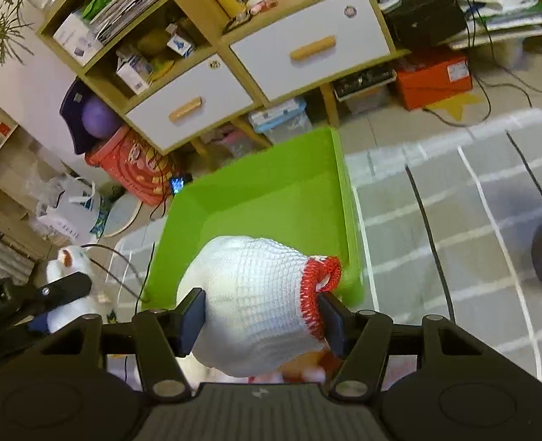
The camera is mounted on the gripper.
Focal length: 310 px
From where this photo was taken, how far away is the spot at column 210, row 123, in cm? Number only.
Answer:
89.9
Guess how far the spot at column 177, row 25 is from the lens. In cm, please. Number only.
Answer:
78.9
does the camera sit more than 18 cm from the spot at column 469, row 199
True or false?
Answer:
True.
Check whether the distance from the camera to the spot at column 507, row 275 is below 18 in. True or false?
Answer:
True.
